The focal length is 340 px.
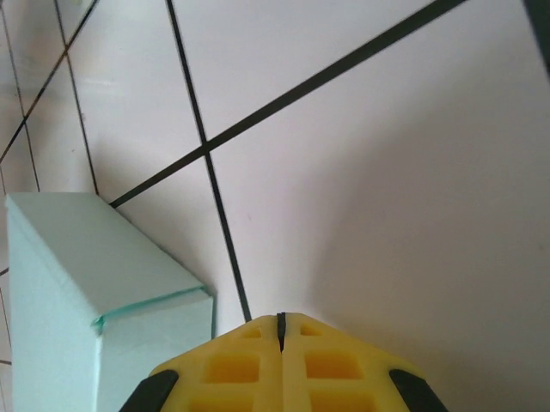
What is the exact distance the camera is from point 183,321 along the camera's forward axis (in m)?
0.122

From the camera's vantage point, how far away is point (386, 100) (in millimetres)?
82

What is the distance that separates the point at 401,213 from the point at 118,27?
0.512 feet

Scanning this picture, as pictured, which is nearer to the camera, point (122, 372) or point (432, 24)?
point (432, 24)

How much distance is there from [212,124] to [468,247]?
0.091 m

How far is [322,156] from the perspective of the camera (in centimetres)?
9.5

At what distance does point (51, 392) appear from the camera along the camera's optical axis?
137 millimetres

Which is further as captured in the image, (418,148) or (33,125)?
(33,125)

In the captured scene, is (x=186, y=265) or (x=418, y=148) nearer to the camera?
(x=418, y=148)

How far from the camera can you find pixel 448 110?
7.3 centimetres

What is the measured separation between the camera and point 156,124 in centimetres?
14.6

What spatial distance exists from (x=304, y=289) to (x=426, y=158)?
52 mm

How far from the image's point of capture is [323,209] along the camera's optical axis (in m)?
0.097

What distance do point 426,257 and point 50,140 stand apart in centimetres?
25.1

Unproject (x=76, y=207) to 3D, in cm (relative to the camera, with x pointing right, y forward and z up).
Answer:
(-9.6, 16.3, 0.1)

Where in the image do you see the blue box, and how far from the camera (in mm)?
[86, 292], 108 mm

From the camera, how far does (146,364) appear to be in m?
0.116

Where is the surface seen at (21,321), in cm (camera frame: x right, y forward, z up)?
(-11.9, 15.8, -5.3)
